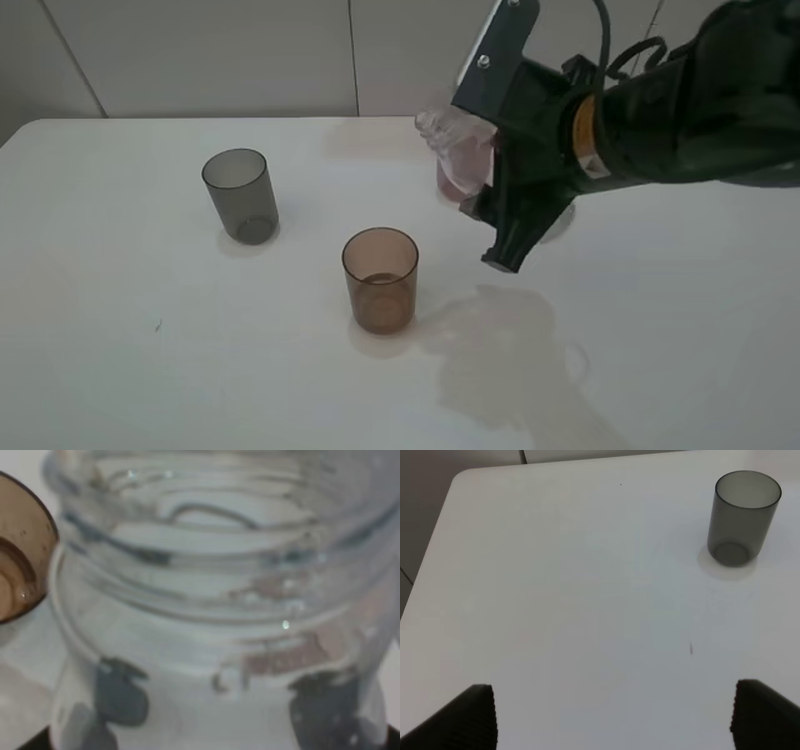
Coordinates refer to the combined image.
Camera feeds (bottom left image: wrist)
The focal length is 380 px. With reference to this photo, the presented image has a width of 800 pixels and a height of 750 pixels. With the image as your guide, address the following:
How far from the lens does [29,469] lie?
0.879ft

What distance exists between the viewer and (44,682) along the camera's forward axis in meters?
0.25

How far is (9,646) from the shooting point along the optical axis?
24.0 cm

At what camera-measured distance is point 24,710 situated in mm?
238

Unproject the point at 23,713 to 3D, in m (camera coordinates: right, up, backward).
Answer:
(-0.110, -0.069, -0.237)

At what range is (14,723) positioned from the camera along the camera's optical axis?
233mm

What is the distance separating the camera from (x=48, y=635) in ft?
0.83

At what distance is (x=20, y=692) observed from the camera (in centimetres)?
23.9

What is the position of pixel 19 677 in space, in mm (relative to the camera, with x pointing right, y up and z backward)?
(-114, -48, -240)

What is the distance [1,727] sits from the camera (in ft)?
0.76
